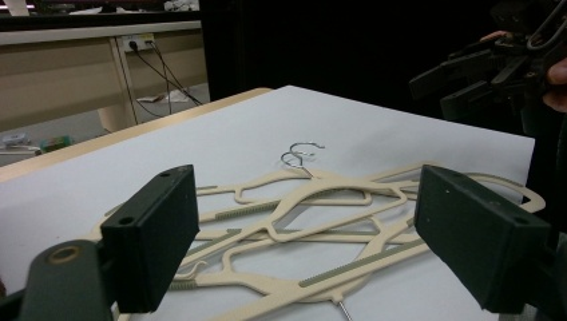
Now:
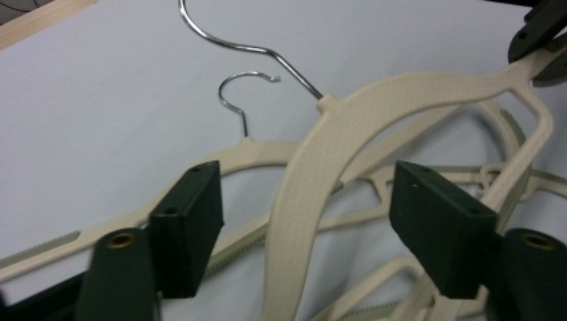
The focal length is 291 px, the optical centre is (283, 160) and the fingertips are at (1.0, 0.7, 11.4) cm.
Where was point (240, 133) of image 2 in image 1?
[298, 165]
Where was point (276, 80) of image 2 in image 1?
[322, 147]
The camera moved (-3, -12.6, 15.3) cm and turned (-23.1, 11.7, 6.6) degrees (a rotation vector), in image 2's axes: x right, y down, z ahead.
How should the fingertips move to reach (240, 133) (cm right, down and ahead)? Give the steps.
Match in image 1: (298, 165)
Lens distortion: small
Corrected for the turn = (298, 165) rotated by (23.1, -11.7, -6.6) degrees = (230, 43)
Disparity in y = 43 - 133 = -90 px
Pixels from centre = 43 - 160 = -117 px
Depth = (focal length * move down - pixels from centre * move ahead) / disparity = (291 * (-12.6) - (-117) * 15.3) / (-90) = (-3666.6 - (-1790.1)) / (-90) = -1876.5 / (-90) = 20.9 cm
Right of the camera = (x - centre x) * depth / focal length = (240 - 283) * 20.9 / 291 = -3.1 cm
Down from the camera = (y - centre y) * depth / focal length = (133 - 160) * 20.9 / 291 = -1.9 cm
Offset = (right, down, depth) - fingertips = (-3.1, -1.9, 20.9) - (1.0, 0.7, 11.4) = (-4.1, -2.6, 9.5) cm
Would closing now pinch that exact spot? no
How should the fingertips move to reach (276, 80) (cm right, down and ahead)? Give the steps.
Match in image 1: (322, 147)
Lens distortion: small
Corrected for the turn = (322, 147) rotated by (23.1, -11.7, -6.6) degrees = (253, 19)
Disparity in y = 19 - 80 = -61 px
Pixels from centre = 19 - 160 = -141 px
Depth = (focal length * move down - pixels from centre * move ahead) / disparity = (291 * (-12.6) - (-141) * 15.3) / (-61) = (-3666.6 - (-2157.3)) / (-61) = -1509.3 / (-61) = 24.7 cm
Right of the camera = (x - centre x) * depth / focal length = (276 - 283) * 24.7 / 291 = -0.6 cm
Down from the camera = (y - centre y) * depth / focal length = (80 - 160) * 24.7 / 291 = -6.8 cm
Offset = (right, down, depth) - fingertips = (-0.6, -6.8, 24.7) - (1.0, 0.7, 11.4) = (-1.6, -7.5, 13.3) cm
Would closing now pinch that exact spot? no
